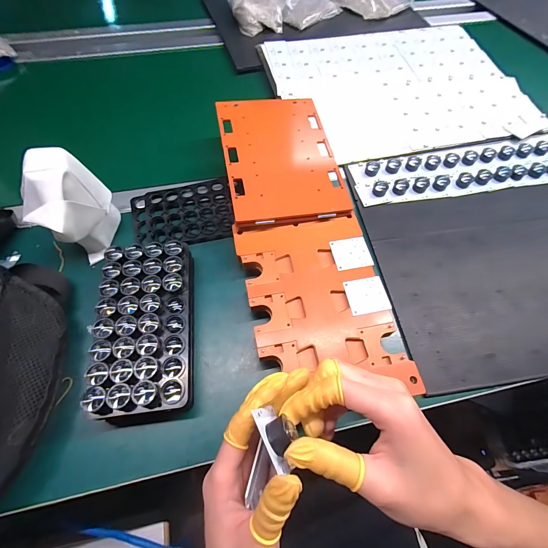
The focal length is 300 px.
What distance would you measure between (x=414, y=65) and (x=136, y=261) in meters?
0.67

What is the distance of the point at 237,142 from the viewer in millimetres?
443

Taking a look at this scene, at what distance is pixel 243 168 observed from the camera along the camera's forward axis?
16.68 inches

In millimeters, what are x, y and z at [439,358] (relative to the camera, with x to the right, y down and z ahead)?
(195, 100, 357)

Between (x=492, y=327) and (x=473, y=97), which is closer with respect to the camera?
(x=492, y=327)

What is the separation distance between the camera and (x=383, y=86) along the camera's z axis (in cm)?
59.9

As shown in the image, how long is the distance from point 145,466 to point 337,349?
238mm

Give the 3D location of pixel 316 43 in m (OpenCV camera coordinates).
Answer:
(0.092, -0.497, 0.655)

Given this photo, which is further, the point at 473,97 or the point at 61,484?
the point at 473,97

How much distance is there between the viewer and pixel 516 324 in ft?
1.26

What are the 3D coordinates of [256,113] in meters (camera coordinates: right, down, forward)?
(-0.027, -0.249, 0.472)

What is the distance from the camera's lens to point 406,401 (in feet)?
0.63

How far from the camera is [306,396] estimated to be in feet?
0.68

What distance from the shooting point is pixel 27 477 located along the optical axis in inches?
11.48

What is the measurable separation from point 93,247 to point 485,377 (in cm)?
52.2

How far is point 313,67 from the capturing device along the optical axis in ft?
2.02

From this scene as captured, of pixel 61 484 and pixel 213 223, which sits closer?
pixel 61 484

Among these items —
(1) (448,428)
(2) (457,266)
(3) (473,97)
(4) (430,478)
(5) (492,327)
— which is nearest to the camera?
(4) (430,478)

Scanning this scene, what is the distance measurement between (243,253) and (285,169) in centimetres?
14.0

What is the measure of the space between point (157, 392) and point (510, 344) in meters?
0.41

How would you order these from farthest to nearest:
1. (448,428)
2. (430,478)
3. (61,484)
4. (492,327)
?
(448,428), (492,327), (61,484), (430,478)

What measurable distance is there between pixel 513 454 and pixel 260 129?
0.97 meters

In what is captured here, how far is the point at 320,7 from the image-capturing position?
705 mm
